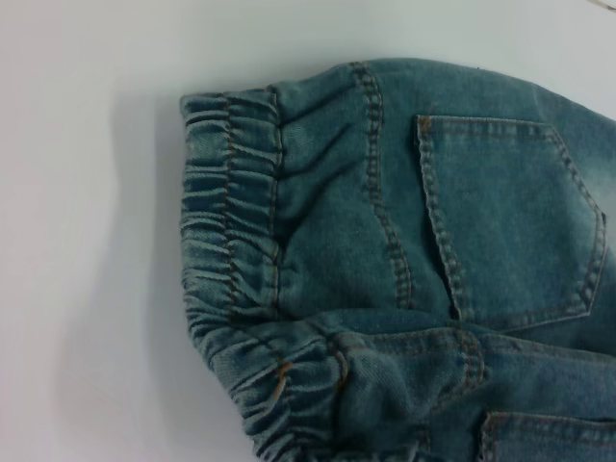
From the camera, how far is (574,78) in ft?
1.395

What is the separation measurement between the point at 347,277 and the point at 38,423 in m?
0.125

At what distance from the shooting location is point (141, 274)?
219 millimetres

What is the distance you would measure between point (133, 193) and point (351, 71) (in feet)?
0.387

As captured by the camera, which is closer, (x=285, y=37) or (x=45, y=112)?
(x=45, y=112)

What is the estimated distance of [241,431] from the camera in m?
0.222

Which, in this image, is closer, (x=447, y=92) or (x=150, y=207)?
(x=150, y=207)

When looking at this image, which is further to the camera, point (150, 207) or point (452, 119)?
point (452, 119)

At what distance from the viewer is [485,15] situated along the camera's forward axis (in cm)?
38.7

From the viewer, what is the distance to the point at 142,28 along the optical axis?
249 mm

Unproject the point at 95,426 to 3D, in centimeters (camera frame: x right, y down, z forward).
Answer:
(-6.8, 6.4, 19.7)

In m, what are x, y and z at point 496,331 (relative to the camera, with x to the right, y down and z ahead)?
(0.091, 0.046, 0.275)

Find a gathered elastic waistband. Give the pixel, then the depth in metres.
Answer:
[232,261], 0.226 metres

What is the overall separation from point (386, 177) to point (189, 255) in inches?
4.13

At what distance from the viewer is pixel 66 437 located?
0.191 metres

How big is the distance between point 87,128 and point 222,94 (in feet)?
0.180

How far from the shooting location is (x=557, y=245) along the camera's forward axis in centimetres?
30.8

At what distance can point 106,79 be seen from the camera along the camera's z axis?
234mm
